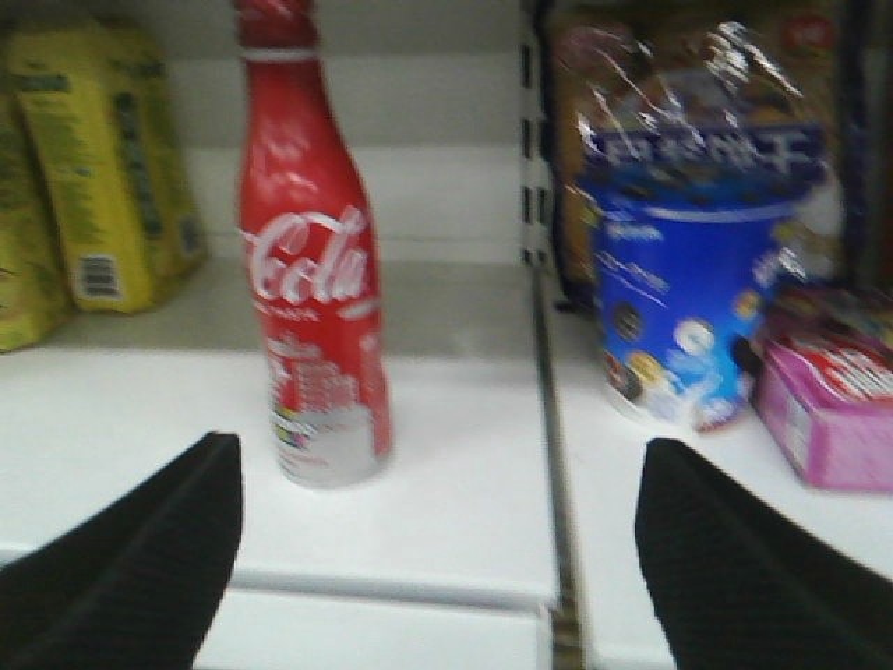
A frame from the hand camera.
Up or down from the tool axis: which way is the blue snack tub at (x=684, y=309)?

down

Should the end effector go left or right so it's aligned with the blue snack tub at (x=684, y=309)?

right

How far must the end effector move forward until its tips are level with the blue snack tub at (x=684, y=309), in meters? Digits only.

0.175

